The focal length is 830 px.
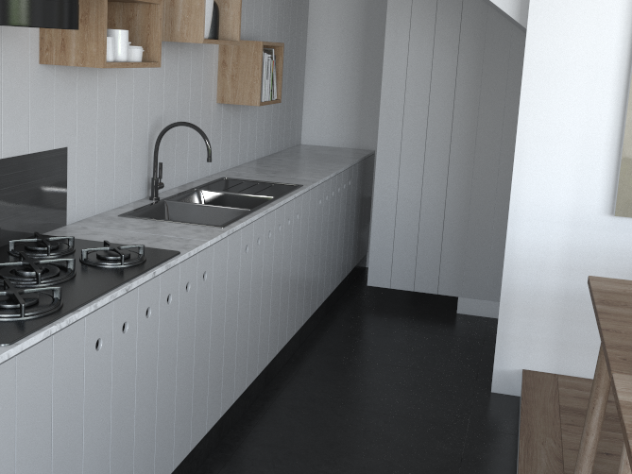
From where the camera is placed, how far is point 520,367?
4.06 metres

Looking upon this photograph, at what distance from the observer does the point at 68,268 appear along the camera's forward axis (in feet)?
8.28

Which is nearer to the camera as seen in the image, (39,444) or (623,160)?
(39,444)

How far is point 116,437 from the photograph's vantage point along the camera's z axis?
250cm

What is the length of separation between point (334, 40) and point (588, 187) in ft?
9.10

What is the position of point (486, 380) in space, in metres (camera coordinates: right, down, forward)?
(0.86, 0.72, 4.25)

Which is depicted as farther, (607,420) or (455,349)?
(455,349)

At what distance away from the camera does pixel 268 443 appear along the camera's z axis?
3.47 meters

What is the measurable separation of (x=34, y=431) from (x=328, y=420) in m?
1.84

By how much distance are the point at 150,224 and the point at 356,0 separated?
328 centimetres

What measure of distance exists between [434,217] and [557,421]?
197 centimetres

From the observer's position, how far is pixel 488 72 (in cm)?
498

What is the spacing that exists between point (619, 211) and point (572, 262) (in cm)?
33

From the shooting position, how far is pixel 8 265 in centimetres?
244

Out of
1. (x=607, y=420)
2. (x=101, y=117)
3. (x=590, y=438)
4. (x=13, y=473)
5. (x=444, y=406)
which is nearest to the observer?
(x=13, y=473)

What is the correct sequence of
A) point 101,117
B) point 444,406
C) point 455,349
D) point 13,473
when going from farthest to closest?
1. point 455,349
2. point 444,406
3. point 101,117
4. point 13,473

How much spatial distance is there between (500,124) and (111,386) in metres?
3.29

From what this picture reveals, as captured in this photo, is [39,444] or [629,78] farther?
[629,78]

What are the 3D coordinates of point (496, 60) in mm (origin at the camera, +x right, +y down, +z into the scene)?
(1082, -1059, 4950)

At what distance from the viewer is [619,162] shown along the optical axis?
3751 mm

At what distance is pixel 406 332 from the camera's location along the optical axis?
4.91 m

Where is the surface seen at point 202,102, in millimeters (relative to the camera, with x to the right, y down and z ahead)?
(-590, -699, 4302)

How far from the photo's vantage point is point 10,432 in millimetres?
1958
